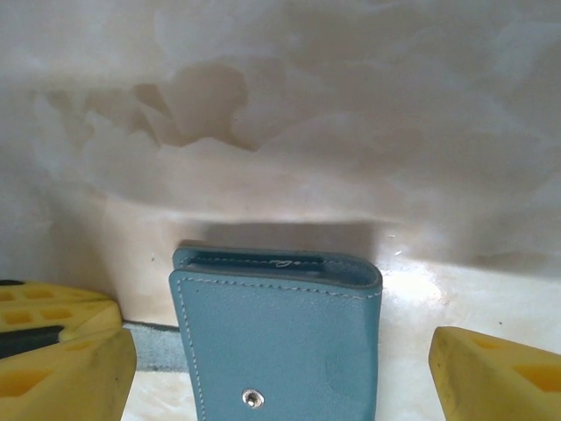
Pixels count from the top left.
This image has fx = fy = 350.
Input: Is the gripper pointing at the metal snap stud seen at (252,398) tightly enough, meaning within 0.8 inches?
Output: nope
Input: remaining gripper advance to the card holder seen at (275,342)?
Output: 1.7 centimeters
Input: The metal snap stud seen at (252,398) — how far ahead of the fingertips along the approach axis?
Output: 1.8 centimeters
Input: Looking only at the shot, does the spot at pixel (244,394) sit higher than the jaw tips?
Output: nope
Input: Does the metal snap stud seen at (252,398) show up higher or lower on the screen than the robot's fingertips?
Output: lower
